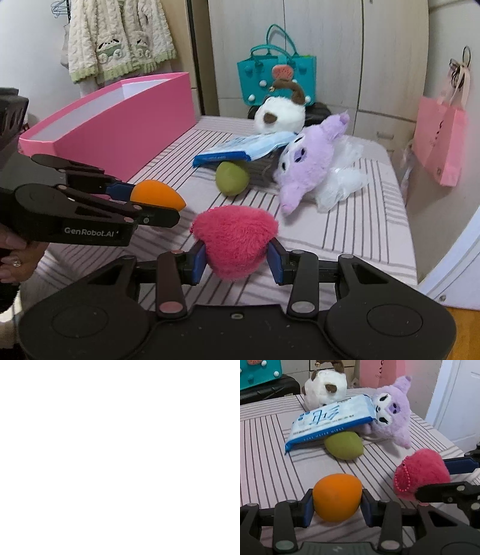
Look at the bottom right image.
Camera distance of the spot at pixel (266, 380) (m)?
That's 0.704 m.
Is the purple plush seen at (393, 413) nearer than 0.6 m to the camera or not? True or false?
True.
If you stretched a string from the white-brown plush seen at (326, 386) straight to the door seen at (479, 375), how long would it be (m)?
1.036 m or so.
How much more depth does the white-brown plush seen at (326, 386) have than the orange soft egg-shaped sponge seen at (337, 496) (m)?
Estimated 0.134 m.
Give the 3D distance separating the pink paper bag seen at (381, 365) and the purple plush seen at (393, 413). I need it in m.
It comes to 0.769 m.
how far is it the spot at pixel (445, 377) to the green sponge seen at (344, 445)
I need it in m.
approx 0.732 m
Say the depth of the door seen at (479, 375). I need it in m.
About 0.820 m.
